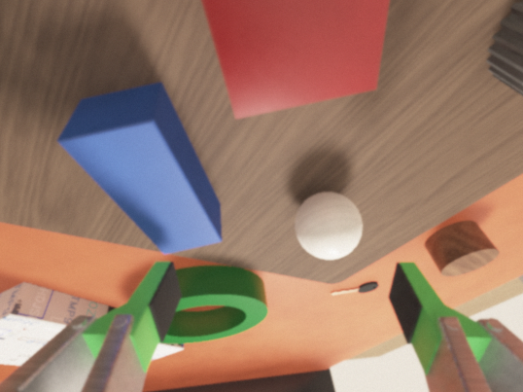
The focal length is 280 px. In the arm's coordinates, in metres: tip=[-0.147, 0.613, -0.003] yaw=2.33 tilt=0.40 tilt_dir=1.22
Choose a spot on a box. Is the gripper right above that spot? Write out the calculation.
Box: at (28, 323)
Where the gripper would land: (268, 198)
Gap right in the image: about -0.172 m
Gap up in the image: about -0.068 m
Image right, in the arm's axes = (cos(yaw), sin(yaw)) = (cos(2.33), sin(2.33)) = (-0.688, 0.725)
Image up, in the arm's axes = (-sin(yaw), cos(yaw)) = (-0.725, -0.688)
Move = gap right * image right + gap up * image up = -0.172 * (-0.688, 0.725) + (-0.068) * (-0.725, -0.688) = (0.168, -0.078) m
Goal = tip + move = (-0.147, 0.613) + (0.168, -0.078) = (0.021, 0.535) m
Distance to move = sqrt(0.168^2 + (-0.078)^2) = 0.185 m
Lined up (within 0.02 m)? 0.185 >= 0.02, so no
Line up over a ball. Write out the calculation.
Ball: at (329, 226)
Where the gripper would land: (268, 198)
Gap right in the image: about 0.028 m
Gap up in the image: about 0.008 m, ignoring height (the point only appears below the landing spot because of the viewpoint)
Image right, in the arm's axes = (cos(yaw), sin(yaw)) = (cos(2.33), sin(2.33)) = (-0.688, 0.725)
Image up, in the arm's axes = (-sin(yaw), cos(yaw)) = (-0.725, -0.688)
Move = gap right * image right + gap up * image up = 0.028 * (-0.688, 0.725) + 0.008 * (-0.725, -0.688) = (-0.025, 0.015) m
Goal = tip + move = (-0.147, 0.613) + (-0.025, 0.015) = (-0.172, 0.628) m
Distance to move = sqrt((-0.025)^2 + 0.015^2) = 0.029 m
Lined up already (within 0.02 m)? 0.029 >= 0.02, so no
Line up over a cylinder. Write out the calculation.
Cylinder: at (460, 248)
Where the gripper would land: (268, 198)
Gap right in the image: about 0.153 m
Gap up in the image: about -0.073 m
Image right, in the arm's axes = (cos(yaw), sin(yaw)) = (cos(2.33), sin(2.33)) = (-0.688, 0.725)
Image up, in the arm's axes = (-sin(yaw), cos(yaw)) = (-0.725, -0.688)
Move = gap right * image right + gap up * image up = 0.153 * (-0.688, 0.725) + (-0.073) * (-0.725, -0.688) = (-0.052, 0.161) m
Goal = tip + move = (-0.147, 0.613) + (-0.052, 0.161) = (-0.199, 0.774) m
Distance to move = sqrt((-0.052)^2 + 0.161^2) = 0.169 m
Lined up already (within 0.02 m)? 0.169 >= 0.02, so no
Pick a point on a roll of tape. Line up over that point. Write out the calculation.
Roll of tape: at (217, 292)
Where the gripper would land: (268, 198)
Gap right in the image: about -0.045 m
Gap up in the image: about -0.073 m
Image right, in the arm's axes = (cos(yaw), sin(yaw)) = (cos(2.33), sin(2.33)) = (-0.688, 0.725)
Image up, in the arm's axes = (-sin(yaw), cos(yaw)) = (-0.725, -0.688)
Move = gap right * image right + gap up * image up = -0.045 * (-0.688, 0.725) + (-0.073) * (-0.725, -0.688) = (0.084, 0.018) m
Goal = tip + move = (-0.147, 0.613) + (0.084, 0.018) = (-0.063, 0.631) m
Distance to move = sqrt(0.084^2 + 0.018^2) = 0.086 m
Lined up already (within 0.02 m)? 0.086 >= 0.02, so no
